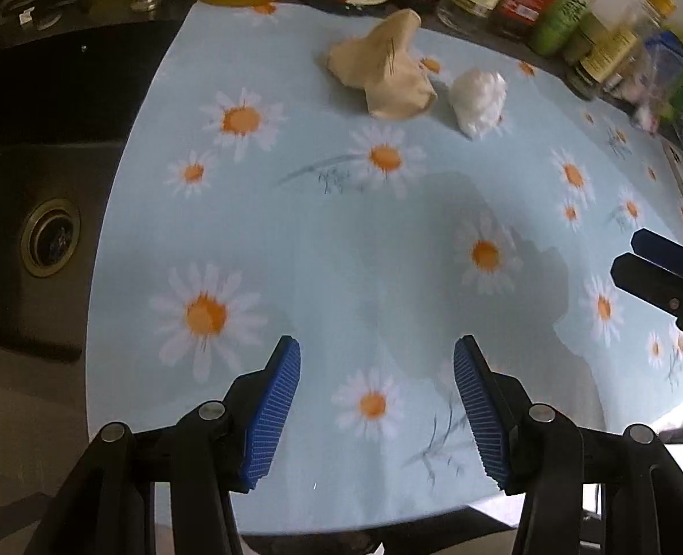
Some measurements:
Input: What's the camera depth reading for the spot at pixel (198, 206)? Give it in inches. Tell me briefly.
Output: It's 7.9 inches away.
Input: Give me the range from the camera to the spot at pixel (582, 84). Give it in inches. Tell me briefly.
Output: The camera is 12.8 inches from the spot at pixel (582, 84).
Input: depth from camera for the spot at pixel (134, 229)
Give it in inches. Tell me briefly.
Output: Depth: 7.4 inches.
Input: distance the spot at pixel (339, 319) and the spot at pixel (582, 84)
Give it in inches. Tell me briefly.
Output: I'd say 16.8 inches.
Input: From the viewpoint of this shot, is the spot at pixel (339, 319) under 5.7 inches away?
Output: no
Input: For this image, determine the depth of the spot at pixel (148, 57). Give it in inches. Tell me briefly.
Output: Around 11.0 inches.
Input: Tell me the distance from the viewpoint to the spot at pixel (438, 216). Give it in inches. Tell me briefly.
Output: Maybe 9.3 inches.
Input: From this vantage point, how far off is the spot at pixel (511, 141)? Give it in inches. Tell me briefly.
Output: It's about 10.9 inches away.
